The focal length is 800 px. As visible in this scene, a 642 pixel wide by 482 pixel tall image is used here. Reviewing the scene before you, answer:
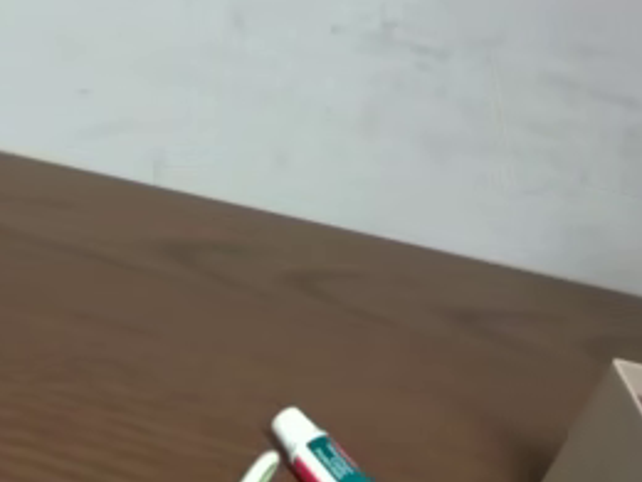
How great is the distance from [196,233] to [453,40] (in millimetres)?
219

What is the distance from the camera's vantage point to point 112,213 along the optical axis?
1.812ft

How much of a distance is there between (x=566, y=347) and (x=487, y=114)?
17.2 centimetres

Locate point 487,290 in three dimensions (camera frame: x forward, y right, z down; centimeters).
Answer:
(60.6, 11.6, 3.7)

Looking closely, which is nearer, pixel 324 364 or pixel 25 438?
pixel 25 438

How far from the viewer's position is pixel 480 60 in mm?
593

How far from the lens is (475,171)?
626mm

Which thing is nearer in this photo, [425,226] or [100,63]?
[100,63]

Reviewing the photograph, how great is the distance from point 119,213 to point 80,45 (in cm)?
12.7

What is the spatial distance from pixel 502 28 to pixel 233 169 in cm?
20.8

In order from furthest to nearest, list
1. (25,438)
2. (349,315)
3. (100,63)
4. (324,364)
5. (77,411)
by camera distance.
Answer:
(100,63) → (349,315) → (324,364) → (77,411) → (25,438)

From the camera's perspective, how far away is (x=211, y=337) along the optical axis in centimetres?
44.8

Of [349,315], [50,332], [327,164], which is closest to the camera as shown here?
[50,332]

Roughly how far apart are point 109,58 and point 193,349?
254 millimetres

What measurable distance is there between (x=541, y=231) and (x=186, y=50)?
300 millimetres

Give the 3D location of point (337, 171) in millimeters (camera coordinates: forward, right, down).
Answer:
(621, 9, -51)

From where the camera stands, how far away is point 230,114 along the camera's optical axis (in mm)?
599

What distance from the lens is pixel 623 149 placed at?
62.5 centimetres

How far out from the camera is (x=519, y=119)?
0.61 meters

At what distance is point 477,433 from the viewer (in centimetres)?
43.9

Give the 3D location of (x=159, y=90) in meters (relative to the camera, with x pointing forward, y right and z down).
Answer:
(0.589, -0.120, -0.110)

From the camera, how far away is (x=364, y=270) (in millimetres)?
580

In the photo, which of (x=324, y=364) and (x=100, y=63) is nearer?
(x=324, y=364)
